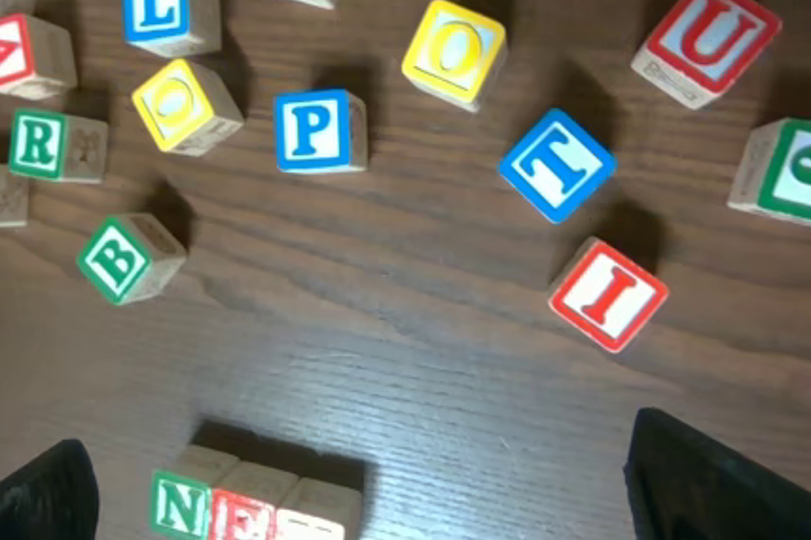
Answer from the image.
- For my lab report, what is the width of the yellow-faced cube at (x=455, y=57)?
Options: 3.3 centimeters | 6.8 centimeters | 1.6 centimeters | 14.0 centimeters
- 3.3 centimeters
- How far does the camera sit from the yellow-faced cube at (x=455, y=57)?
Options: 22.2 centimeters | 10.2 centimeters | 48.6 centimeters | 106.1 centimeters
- 22.2 centimeters
